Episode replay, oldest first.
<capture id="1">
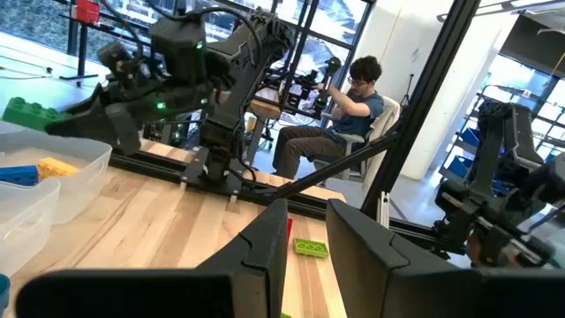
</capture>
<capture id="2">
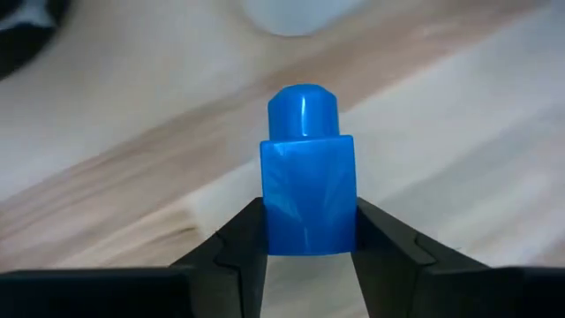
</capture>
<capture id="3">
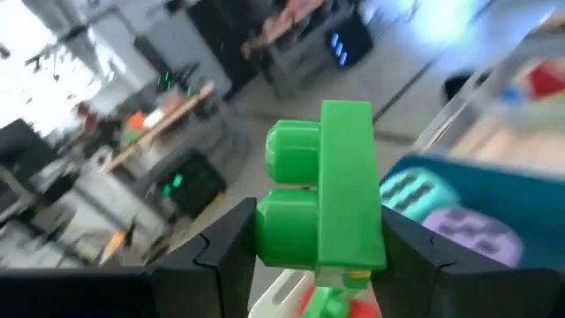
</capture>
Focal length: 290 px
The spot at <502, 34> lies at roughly 2.3 m from the camera.
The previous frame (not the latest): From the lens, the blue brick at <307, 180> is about 0.1 m away.
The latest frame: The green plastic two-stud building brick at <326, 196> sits 0.1 m from the camera.
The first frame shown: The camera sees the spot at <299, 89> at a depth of 2.5 m.
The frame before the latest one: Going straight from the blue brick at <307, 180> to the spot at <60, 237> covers 0.1 m.
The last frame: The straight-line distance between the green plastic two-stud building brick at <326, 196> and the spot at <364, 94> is 2.9 m.
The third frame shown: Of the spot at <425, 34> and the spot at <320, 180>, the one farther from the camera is the spot at <425, 34>.
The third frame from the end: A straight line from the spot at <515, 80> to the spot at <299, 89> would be 3.5 m long.
